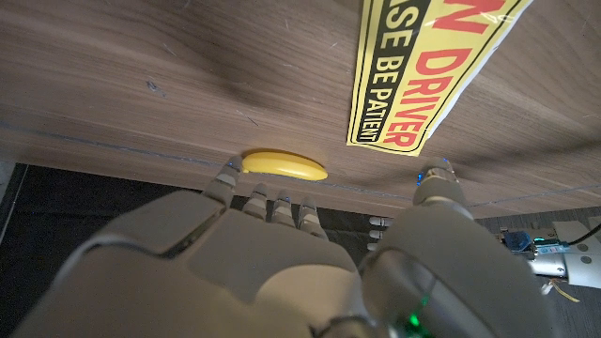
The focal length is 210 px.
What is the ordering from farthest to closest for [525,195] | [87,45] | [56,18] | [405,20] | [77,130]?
1. [525,195]
2. [77,130]
3. [87,45]
4. [56,18]
5. [405,20]

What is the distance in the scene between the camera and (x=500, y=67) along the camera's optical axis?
178mm

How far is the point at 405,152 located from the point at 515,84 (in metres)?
0.136

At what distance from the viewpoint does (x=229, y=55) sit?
0.611 feet

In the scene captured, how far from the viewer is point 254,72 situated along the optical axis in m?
0.202

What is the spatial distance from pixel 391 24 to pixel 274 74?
106 millimetres

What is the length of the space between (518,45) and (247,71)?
0.223 metres

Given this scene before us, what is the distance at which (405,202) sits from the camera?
24.16 inches

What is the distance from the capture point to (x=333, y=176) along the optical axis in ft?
1.501

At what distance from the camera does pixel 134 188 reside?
60.6 centimetres

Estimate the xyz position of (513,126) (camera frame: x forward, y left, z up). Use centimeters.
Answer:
(25.2, -25.2, 5.6)

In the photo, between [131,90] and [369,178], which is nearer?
[131,90]

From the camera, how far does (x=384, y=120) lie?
0.244 m

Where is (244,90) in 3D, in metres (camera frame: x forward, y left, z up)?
(0.225, 0.064, 0.086)

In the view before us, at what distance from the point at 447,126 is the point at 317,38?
0.198 meters

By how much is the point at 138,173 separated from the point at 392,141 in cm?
58.8

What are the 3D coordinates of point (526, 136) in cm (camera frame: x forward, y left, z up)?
(27.1, -28.8, 4.8)

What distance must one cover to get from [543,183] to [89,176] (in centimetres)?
108.7

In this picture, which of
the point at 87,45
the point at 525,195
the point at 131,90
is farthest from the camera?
the point at 525,195

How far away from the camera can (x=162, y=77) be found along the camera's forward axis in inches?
8.49

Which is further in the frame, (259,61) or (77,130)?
(77,130)

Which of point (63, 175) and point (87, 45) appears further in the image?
point (63, 175)

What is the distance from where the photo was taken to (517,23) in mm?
146
